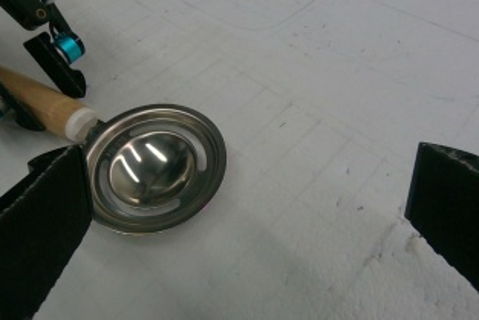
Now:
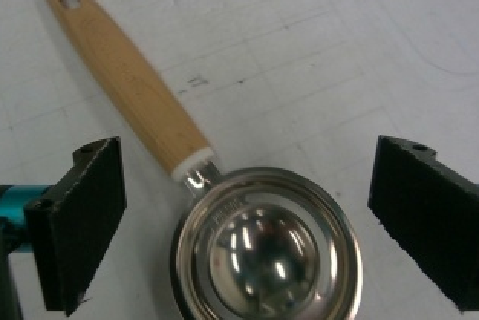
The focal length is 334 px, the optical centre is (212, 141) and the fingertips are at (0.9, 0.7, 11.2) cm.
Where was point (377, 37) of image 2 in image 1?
[204, 27]
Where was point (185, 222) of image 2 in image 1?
[87, 163]
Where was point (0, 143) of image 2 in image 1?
out of view
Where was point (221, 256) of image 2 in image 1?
[119, 175]
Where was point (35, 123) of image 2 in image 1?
out of view
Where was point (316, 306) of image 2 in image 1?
[199, 179]
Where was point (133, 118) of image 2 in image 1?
[28, 107]
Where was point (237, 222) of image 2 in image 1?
[126, 150]
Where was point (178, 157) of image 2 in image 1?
[66, 118]
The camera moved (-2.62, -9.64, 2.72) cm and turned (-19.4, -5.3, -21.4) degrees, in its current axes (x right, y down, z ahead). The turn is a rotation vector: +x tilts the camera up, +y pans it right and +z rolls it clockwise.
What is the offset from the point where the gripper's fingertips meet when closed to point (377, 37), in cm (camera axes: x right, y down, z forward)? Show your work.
Match in image 1: (204, 27)
Lens distortion: small
Without the rotation = (204, 27) rotated by (19.4, 5.3, 21.4) degrees = (311, -108)
Disparity in y = -108 - 37 = -145 px
Pixels from centre = -108 - 141 = -249 px
Depth = (focal length · move down - pixels from centre · move ahead) / disparity = (334 · (-9.64) - (-249) · 2.72) / (-145) = (-3219.76 - (-677.28)) / (-145) = -2542.48 / (-145) = 17.5 cm
Right of the camera = (x - centre x) · depth / focal length = (377 - 212) · 17.5 / 334 = 8.6 cm
Down from the camera = (y - centre y) · depth / focal length = (37 - 141) · 17.5 / 334 = -5.4 cm
Offset = (right, down, depth) - fingertips = (8.6, -5.4, 17.5) - (0.9, 0.7, 11.2) = (7.7, -6.1, 6.3) cm
Would the fingertips close on that exact spot? no
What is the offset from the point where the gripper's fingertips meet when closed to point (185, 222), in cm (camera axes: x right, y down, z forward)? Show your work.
Match in image 1: (87, 163)
Lens distortion: small
Without the rotation = (87, 163) rotated by (19.4, 5.3, 21.4) degrees = (137, 7)
Disparity in y = 7 - 222 = -215 px
Pixels from centre = 7 - 141 = -134 px
Depth = (focal length · move down - pixels from centre · move ahead) / disparity = (334 · (-9.64) - (-134) · 2.72) / (-215) = (-3219.76 - (-364.48)) / (-215) = -2855.28 / (-215) = 13.3 cm
Right of the camera = (x - centre x) · depth / focal length = (185 - 212) · 13.3 / 334 = -1.1 cm
Down from the camera = (y - centre y) · depth / focal length = (222 - 141) · 13.3 / 334 = 3.2 cm
Offset = (right, down, depth) - fingertips = (-1.1, 3.2, 13.3) - (0.9, 0.7, 11.2) = (-2.0, 2.5, 2.1) cm
Would the fingertips close on that exact spot? no
